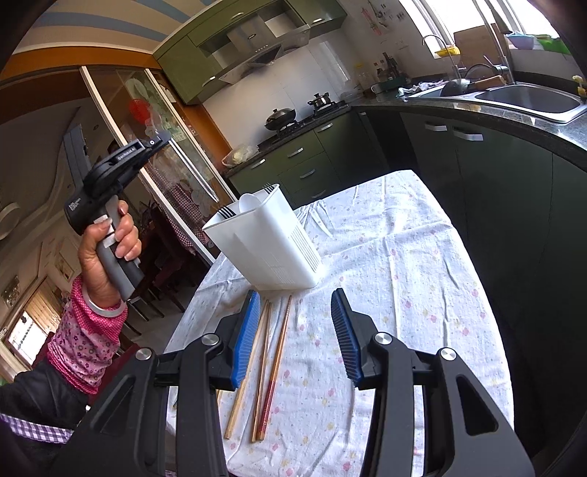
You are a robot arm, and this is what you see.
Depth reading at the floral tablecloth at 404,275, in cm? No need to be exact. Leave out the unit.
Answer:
27
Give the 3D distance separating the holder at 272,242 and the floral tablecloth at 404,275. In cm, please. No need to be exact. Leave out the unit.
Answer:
18
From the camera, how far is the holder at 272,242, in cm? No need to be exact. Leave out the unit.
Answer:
30
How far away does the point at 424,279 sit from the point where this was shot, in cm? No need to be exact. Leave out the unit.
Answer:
24
